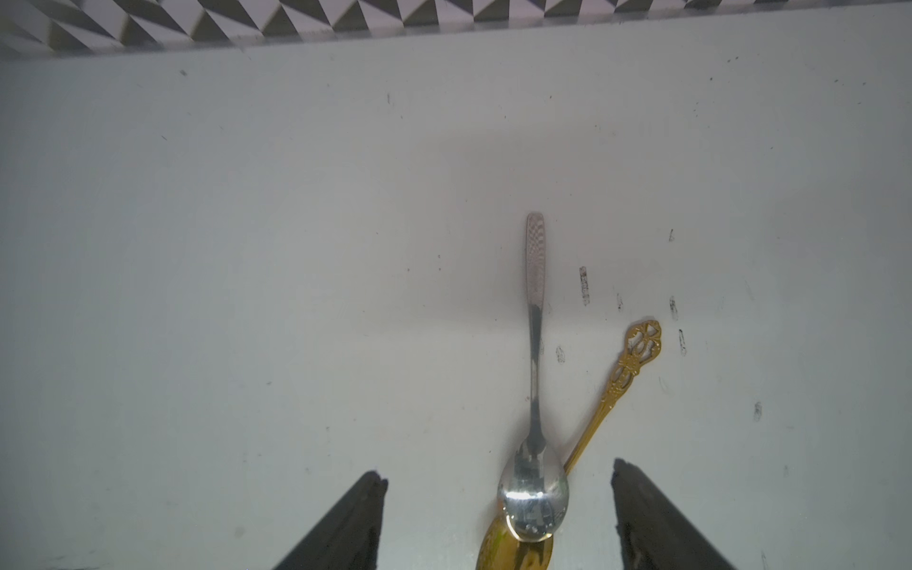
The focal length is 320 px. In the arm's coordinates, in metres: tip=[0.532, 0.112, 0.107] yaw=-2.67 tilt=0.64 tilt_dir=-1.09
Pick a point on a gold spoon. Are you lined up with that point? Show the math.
Gold spoon: pixel (505, 553)
Spot straight below the gripper: (480, 418)
Gap right in the image ~ 0.013 m
Gap up in the image ~ -0.063 m
Image right, in the arm's axes = (cos(yaw), sin(yaw)) = (cos(-2.67), sin(-2.67)) = (-0.891, -0.454)
Image up, in the arm's axes = (-sin(yaw), cos(yaw)) = (0.454, -0.891)
Move = gap right * image right + gap up * image up = 0.013 * (-0.891, -0.454) + (-0.063) * (0.454, -0.891) = (-0.040, 0.050) m
Goal = tip + move = (0.532, 0.112) + (-0.040, 0.050) = (0.492, 0.162) m
Length of the move = sqrt((-0.040)**2 + 0.050**2) = 0.064 m
Lined up (within 0.02 m)? 0.064 >= 0.02, so no
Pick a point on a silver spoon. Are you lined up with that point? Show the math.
Silver spoon: pixel (533, 489)
Spot straight below the gripper: (480, 418)
Gap right in the image ~ 0.030 m
Gap up in the image ~ -0.034 m
Image right, in the arm's axes = (cos(yaw), sin(yaw)) = (cos(-2.67), sin(-2.67)) = (-0.891, -0.454)
Image up, in the arm's axes = (-sin(yaw), cos(yaw)) = (0.454, -0.891)
Move = gap right * image right + gap up * image up = 0.030 * (-0.891, -0.454) + (-0.034) * (0.454, -0.891) = (-0.042, 0.017) m
Goal = tip + move = (0.532, 0.112) + (-0.042, 0.017) = (0.490, 0.129) m
Length of the move = sqrt((-0.042)**2 + 0.017**2) = 0.045 m
Lined up (within 0.02 m)? 0.045 >= 0.02, so no
